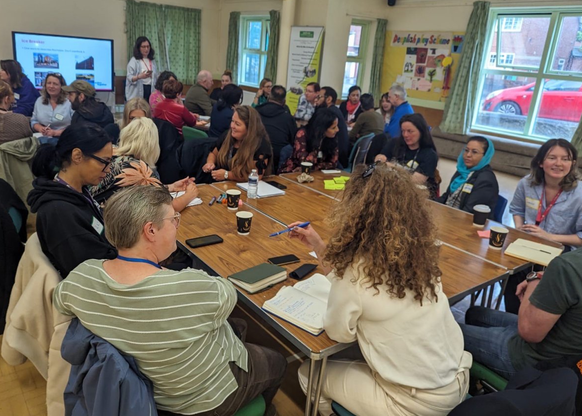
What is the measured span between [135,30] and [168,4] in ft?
2.93

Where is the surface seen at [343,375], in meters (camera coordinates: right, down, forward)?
(0.19, 0.60, 1.53)

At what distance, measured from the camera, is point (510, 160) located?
6.85 m

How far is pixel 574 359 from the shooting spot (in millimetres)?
1441

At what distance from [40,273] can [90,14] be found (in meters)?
7.90

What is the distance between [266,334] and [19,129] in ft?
8.66

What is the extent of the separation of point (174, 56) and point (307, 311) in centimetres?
869

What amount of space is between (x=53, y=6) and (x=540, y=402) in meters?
8.93

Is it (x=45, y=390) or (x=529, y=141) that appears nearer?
(x=45, y=390)

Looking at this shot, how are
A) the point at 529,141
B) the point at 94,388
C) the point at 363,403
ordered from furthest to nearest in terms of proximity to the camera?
the point at 529,141
the point at 363,403
the point at 94,388

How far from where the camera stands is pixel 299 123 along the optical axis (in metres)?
5.92

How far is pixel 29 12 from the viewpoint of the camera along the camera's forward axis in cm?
728

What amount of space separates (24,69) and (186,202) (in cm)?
648

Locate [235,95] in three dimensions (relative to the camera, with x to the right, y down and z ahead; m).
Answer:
(-0.59, -1.19, 4.56)

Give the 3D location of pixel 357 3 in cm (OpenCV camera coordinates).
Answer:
(115, -354, 742)

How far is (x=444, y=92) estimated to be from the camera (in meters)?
7.40

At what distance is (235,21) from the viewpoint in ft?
30.4

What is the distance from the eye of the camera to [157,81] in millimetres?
5002

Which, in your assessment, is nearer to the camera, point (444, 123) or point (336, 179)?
point (336, 179)

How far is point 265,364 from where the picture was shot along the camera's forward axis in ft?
5.14

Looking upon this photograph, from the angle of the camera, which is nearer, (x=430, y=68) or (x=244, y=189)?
(x=244, y=189)

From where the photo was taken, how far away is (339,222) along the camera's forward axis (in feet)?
4.84

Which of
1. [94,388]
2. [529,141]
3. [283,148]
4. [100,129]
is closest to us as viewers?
[94,388]
